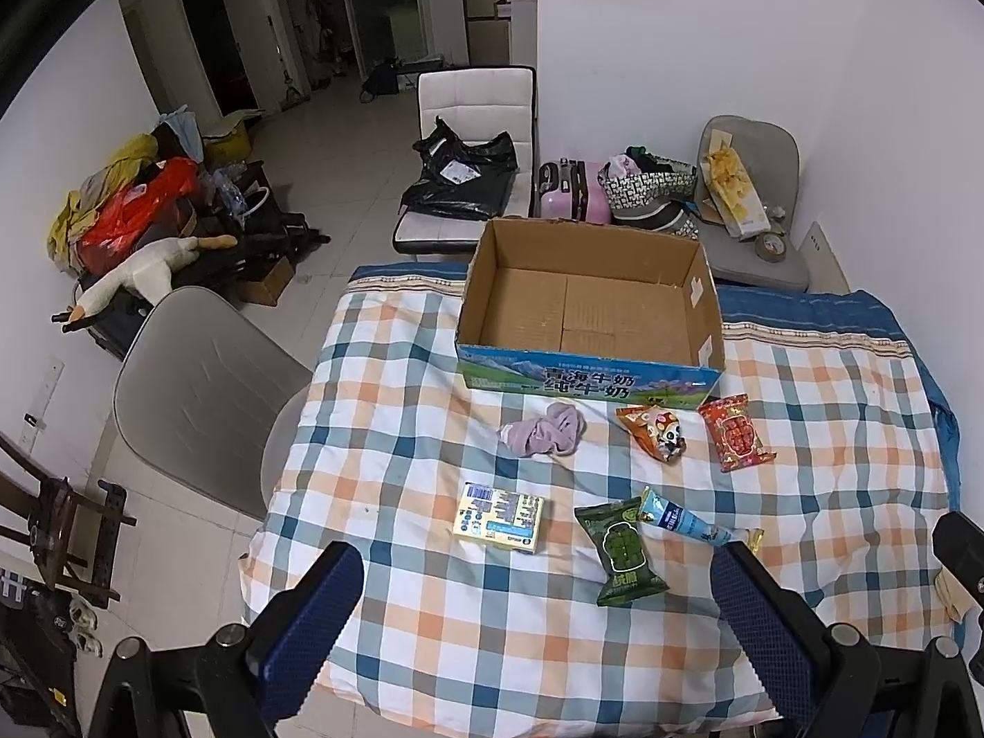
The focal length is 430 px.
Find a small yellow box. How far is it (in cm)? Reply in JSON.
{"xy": [501, 518], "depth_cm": 45.3}
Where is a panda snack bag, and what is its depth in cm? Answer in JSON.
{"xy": [652, 430], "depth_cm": 50.4}
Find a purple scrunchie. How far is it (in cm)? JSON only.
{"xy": [546, 430], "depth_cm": 50.9}
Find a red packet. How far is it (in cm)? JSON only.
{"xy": [735, 432], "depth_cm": 52.7}
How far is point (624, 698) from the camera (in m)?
0.394
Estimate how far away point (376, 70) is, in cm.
260.2
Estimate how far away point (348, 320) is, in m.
0.638
